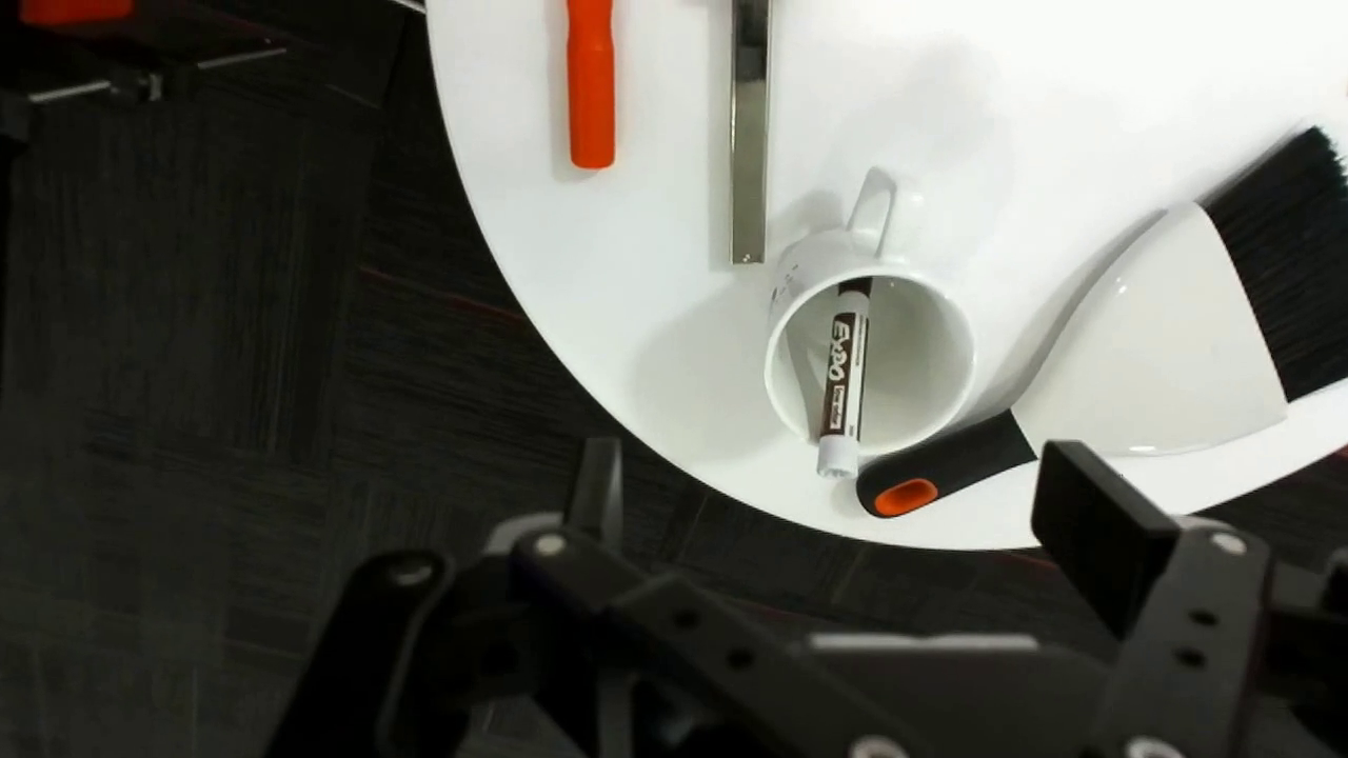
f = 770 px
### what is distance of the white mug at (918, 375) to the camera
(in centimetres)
38.0 centimeters

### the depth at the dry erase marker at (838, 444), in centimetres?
33.6 centimeters

